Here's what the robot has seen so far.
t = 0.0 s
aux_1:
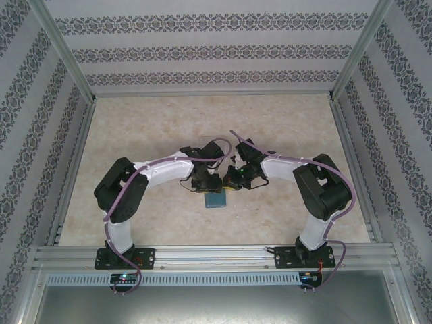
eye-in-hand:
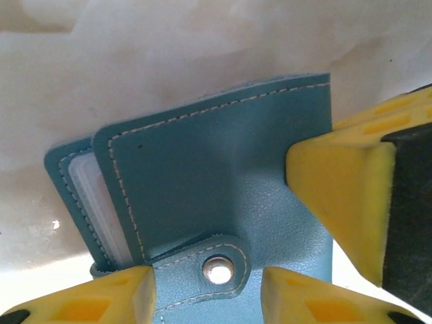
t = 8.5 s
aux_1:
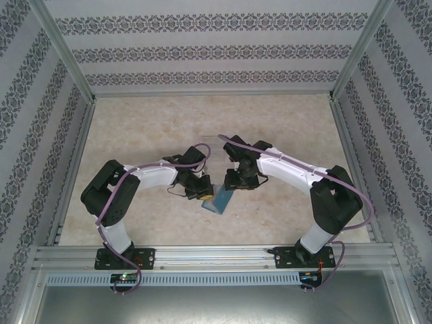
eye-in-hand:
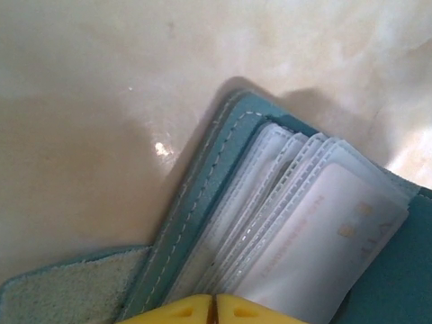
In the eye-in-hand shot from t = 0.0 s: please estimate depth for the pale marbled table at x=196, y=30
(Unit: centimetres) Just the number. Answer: 8.5
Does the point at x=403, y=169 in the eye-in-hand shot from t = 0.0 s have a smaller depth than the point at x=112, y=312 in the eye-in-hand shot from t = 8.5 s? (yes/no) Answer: yes
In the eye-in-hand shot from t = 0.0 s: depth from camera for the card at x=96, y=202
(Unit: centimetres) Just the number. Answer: 8.3
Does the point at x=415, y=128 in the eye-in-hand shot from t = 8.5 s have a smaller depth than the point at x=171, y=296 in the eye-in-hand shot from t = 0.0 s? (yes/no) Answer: no
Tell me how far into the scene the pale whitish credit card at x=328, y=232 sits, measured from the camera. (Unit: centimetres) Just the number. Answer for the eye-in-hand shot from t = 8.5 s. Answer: 9.5
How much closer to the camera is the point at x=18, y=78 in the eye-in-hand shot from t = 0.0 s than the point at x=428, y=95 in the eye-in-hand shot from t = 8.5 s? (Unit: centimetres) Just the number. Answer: 5.0
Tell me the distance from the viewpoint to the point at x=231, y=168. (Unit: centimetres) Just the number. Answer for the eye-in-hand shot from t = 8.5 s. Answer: 7.9
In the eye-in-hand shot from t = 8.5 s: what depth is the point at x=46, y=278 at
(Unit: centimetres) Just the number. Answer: 6.9
